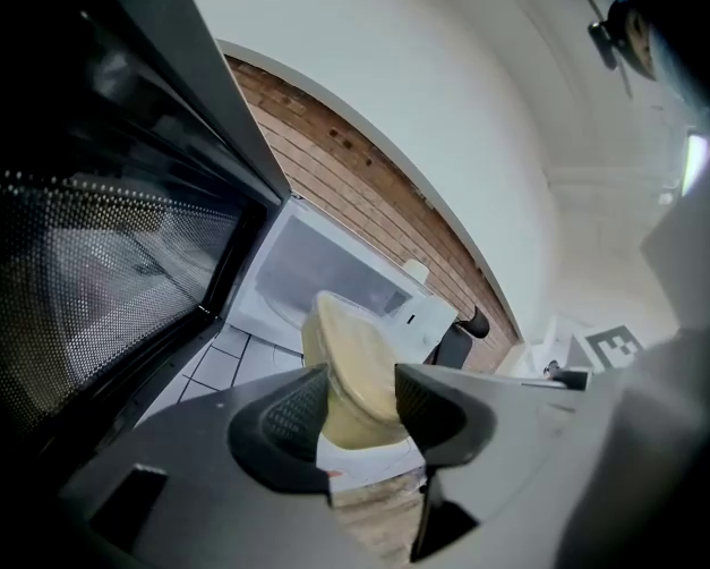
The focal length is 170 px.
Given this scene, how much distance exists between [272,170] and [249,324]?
240mm

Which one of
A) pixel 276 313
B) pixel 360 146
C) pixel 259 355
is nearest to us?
pixel 259 355

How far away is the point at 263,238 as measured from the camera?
209mm

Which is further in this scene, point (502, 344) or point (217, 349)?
point (502, 344)

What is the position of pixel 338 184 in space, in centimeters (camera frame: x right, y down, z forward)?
(-7.0, -41.2, 64.0)

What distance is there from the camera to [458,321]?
111.2 centimetres

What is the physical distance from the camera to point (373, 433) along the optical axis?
8.9cm

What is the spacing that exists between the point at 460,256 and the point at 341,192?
82.0 cm

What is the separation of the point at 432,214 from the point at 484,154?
0.46 metres

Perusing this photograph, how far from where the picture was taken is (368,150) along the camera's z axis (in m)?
0.62

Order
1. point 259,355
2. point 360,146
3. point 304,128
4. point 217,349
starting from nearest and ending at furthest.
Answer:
1. point 217,349
2. point 259,355
3. point 304,128
4. point 360,146

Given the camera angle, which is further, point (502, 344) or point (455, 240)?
point (502, 344)

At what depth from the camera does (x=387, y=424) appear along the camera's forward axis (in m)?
0.09

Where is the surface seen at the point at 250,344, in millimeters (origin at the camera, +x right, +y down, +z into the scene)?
(-183, 105, 266)

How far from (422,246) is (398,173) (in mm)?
388

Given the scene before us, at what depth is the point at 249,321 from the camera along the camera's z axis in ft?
0.84

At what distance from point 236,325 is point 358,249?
243 millimetres

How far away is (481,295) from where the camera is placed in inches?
47.05

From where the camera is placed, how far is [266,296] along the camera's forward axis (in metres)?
0.34

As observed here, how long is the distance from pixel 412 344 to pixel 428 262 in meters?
0.68

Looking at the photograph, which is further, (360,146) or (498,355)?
(498,355)

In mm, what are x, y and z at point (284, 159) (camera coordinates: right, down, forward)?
(-273, -485, 547)

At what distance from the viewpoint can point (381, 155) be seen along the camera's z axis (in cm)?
64.9
